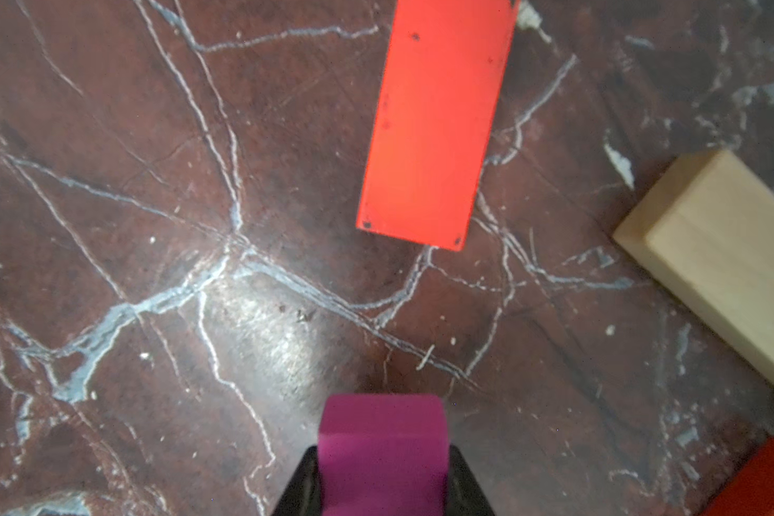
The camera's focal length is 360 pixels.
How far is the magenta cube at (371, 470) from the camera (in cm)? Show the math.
Real span ~ 2.9 cm
Edges: (319, 470), (447, 470)
Span in the image = 447 - 319 = 128 px
Depth = focal length * real span / span in the image = 360 * 2.9 / 128 = 8.2 cm
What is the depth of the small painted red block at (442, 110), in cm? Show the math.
Real span ~ 2.9 cm
Edges: (379, 97), (491, 120)
Span in the image = sqrt((491 - 379)**2 + (120 - 97)**2) = 114 px
Depth = focal length * real span / span in the image = 360 * 2.9 / 114 = 9.2 cm
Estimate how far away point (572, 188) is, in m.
0.106
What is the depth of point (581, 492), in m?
0.121
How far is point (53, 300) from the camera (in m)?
0.115
